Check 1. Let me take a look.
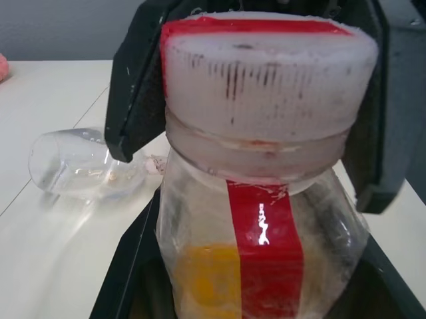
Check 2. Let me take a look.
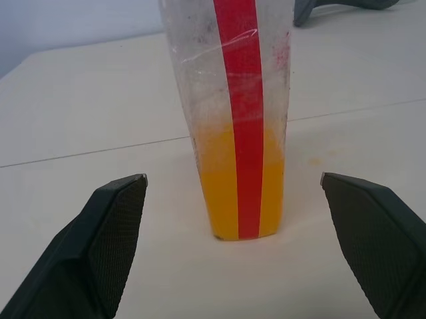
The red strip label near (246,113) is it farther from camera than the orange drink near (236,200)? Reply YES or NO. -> NO.
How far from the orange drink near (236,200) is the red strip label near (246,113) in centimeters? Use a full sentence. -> The vector from the red strip label near (246,113) to the orange drink near (236,200) has a length of 4.8 cm.
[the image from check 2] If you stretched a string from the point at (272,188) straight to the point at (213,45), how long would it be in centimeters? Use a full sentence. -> The vector from the point at (272,188) to the point at (213,45) has a length of 7.4 cm.
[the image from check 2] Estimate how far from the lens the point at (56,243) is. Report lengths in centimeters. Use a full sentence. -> In camera coordinates, the point at (56,243) has a depth of 6.1 cm.
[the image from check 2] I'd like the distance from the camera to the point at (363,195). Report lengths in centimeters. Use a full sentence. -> Seen from the camera, the point at (363,195) lies at a depth of 7.5 cm.
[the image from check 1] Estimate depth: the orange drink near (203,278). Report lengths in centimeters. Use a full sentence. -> From the lens, the orange drink near (203,278) is about 5.5 cm away.
